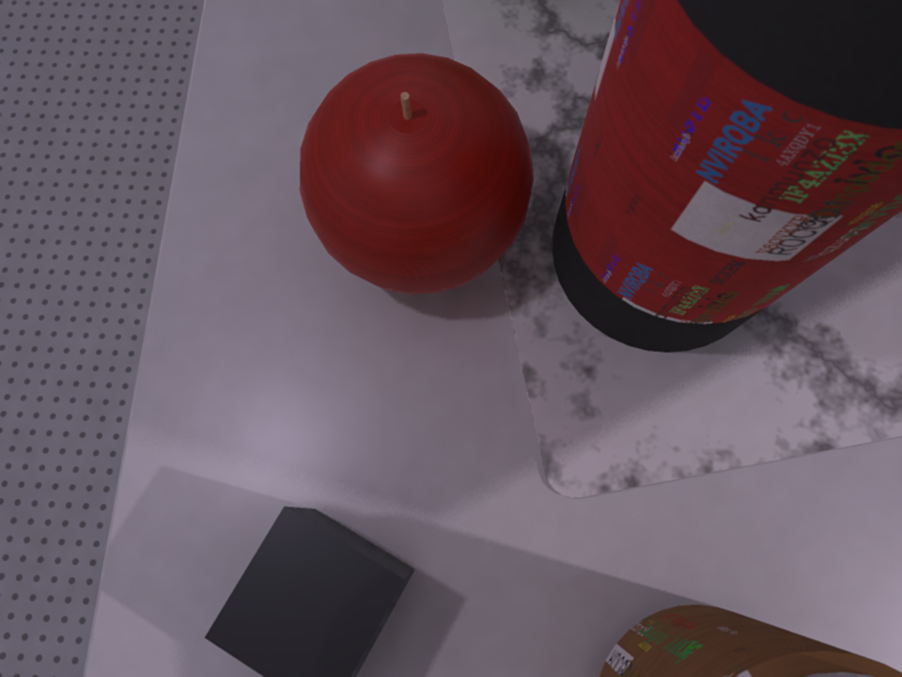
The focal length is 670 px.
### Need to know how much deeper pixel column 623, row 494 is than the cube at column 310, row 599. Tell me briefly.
Looks like 4.9 centimetres.

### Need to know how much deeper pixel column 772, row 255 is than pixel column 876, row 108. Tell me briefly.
Looks like 5.7 centimetres.

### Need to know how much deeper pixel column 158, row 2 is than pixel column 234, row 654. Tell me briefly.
Looks like 89.1 centimetres.

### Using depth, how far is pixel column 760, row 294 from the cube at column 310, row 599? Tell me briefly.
Looks like 16.3 centimetres.

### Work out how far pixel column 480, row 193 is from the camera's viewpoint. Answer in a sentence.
That's 21.0 centimetres.

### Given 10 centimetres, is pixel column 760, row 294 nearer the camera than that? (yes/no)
no

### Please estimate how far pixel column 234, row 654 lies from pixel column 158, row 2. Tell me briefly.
~117.3 centimetres

